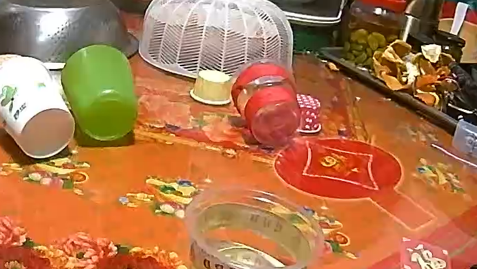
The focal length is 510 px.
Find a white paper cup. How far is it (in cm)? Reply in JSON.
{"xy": [27, 108], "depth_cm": 40.0}
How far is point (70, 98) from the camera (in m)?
0.46
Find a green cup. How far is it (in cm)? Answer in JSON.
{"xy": [101, 91], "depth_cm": 43.6}
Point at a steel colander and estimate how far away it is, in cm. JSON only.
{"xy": [53, 35], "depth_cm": 62.0}
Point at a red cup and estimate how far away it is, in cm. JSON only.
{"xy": [268, 102], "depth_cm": 46.8}
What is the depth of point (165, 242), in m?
0.36
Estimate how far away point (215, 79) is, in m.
0.56
